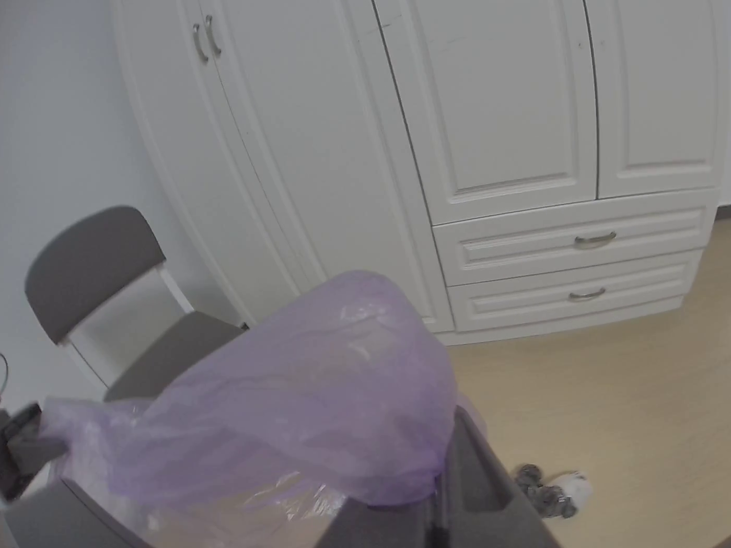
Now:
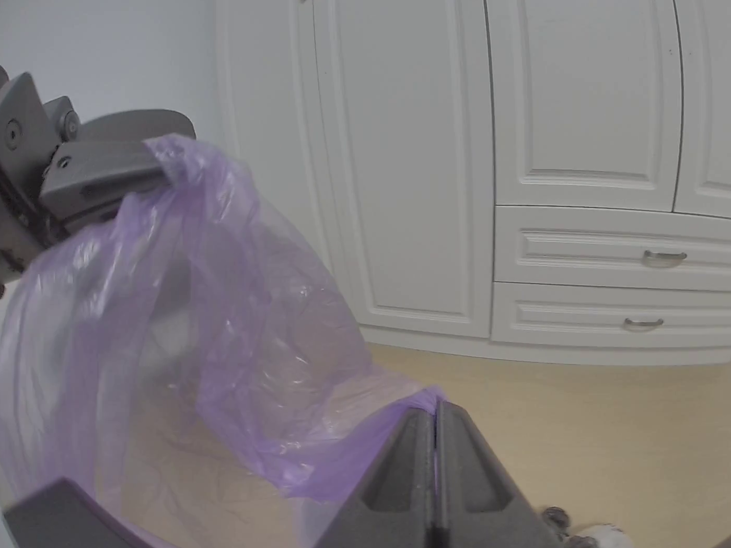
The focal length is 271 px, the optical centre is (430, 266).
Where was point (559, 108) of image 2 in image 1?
[473, 129]
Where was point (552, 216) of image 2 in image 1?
[484, 225]
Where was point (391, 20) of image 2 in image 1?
[295, 70]
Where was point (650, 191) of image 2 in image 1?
[573, 185]
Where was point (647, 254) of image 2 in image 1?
[578, 240]
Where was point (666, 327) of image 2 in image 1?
[610, 292]
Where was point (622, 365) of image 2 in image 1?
[577, 328]
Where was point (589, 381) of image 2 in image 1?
[548, 349]
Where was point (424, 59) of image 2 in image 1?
[336, 105]
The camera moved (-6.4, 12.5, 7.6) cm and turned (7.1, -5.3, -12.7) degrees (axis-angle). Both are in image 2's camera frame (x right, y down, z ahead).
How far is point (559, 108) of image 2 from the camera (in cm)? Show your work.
Match in image 1: (473, 129)
Lens distortion: too large to triangulate
Depth ≈ 45.3 cm
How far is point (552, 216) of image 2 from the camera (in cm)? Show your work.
Match in image 1: (484, 225)
Lens distortion: too large to triangulate
Depth ≈ 54.0 cm
